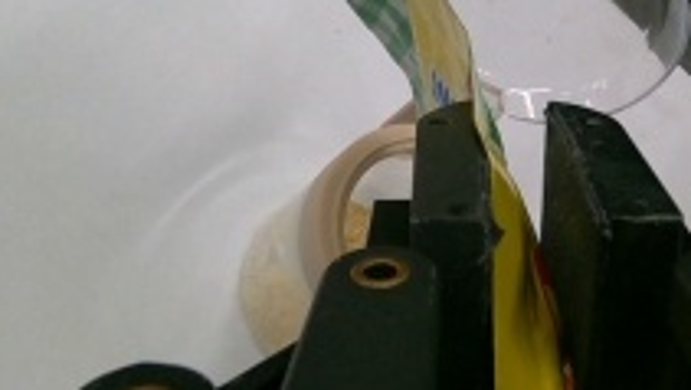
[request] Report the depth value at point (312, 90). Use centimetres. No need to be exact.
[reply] approximately 34 cm
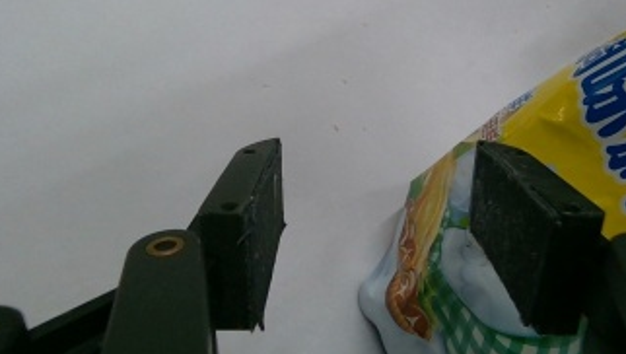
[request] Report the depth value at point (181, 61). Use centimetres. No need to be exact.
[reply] approximately 22 cm
